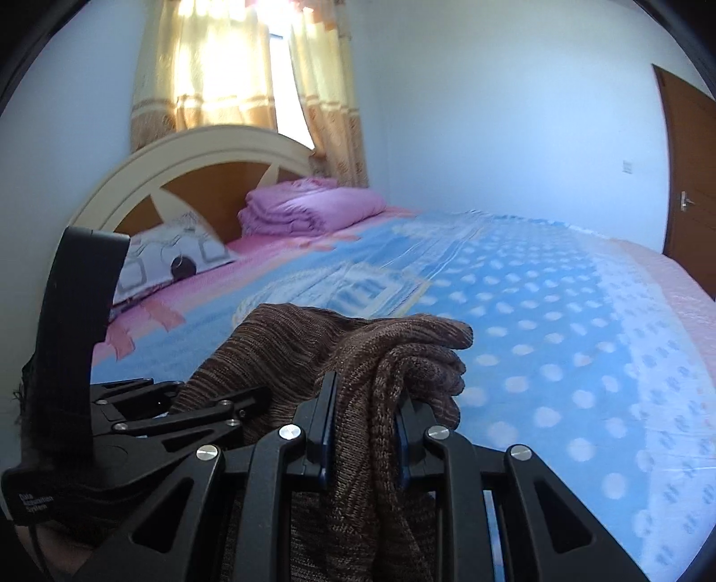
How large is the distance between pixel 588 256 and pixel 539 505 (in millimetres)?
882

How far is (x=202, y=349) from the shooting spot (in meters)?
0.369

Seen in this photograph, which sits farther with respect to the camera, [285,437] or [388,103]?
[388,103]

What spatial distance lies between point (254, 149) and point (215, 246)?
653 millimetres

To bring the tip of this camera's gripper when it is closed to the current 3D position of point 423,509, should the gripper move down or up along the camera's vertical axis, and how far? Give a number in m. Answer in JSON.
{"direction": "down", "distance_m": 0.036}

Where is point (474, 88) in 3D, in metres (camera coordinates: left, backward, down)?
(-0.872, -1.489, -1.705)

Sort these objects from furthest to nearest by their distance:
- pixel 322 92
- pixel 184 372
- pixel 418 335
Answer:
pixel 322 92
pixel 184 372
pixel 418 335

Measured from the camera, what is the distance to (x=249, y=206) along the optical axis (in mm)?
1105

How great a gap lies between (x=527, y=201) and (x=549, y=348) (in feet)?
6.281

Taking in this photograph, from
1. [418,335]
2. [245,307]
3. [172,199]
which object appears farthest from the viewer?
[172,199]

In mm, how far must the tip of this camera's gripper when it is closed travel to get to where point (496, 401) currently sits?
203

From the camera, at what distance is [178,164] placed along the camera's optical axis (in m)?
0.822

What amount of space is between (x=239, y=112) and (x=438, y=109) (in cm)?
154.8

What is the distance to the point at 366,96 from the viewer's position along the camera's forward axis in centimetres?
171.7

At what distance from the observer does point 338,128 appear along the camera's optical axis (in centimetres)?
144.9

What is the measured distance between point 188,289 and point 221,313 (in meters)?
0.231

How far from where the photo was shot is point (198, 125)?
860 mm

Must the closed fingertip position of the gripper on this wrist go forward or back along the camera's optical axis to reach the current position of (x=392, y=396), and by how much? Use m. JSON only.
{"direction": "back", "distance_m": 0.028}

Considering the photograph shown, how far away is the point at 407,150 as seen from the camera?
201.9cm

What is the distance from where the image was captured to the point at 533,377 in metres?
0.276

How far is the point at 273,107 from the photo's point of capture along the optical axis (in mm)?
1120

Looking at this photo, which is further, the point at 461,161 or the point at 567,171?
the point at 461,161

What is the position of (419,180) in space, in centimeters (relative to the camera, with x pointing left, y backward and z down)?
(-48.9, -209.8, -107.1)

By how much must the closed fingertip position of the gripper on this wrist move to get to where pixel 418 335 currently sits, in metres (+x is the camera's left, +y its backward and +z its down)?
(-0.026, 0.000, -0.024)

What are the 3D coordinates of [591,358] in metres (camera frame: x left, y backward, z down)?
(-0.311, -0.272, 0.067)

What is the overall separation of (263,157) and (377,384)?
1.390m

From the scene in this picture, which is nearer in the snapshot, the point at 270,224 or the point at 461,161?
the point at 270,224
